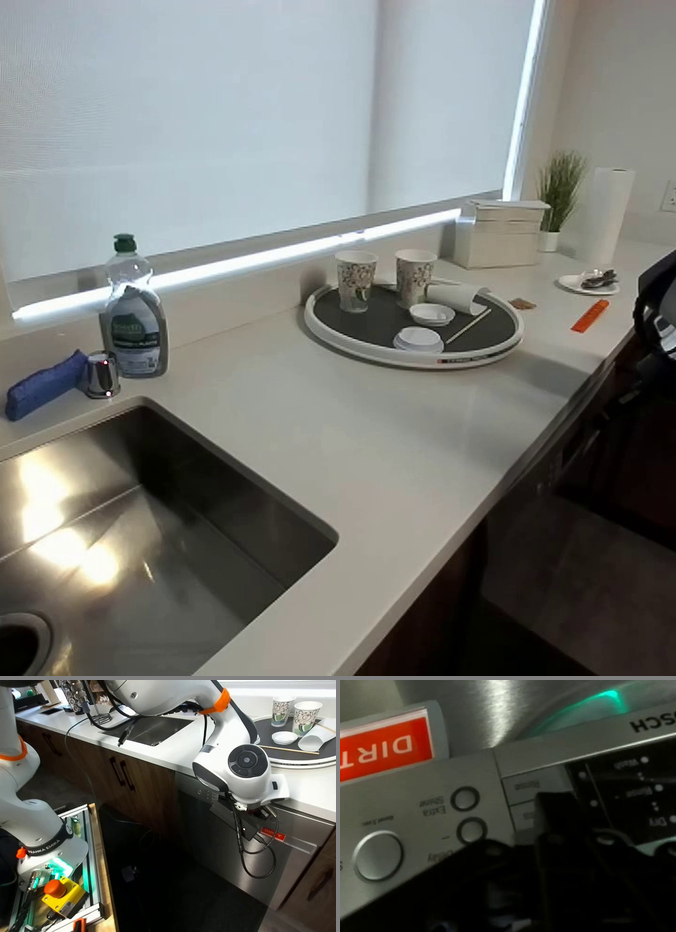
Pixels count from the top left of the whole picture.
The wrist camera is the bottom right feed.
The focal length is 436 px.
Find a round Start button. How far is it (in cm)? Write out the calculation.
Position in the image: (379, 856)
Edges: (353, 860), (403, 852)
Apparent size = √((403 − 353)² + (860 − 852)²) = 51 px
Actual size ≈ 2.2 cm
Depth = focal length × actual size ÷ apparent size = 436 × 2.2 ÷ 51 = 18.8 cm
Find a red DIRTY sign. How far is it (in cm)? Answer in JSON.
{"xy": [361, 754], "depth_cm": 23.7}
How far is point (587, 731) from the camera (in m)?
0.21
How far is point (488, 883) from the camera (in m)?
0.11
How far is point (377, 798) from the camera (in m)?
0.21
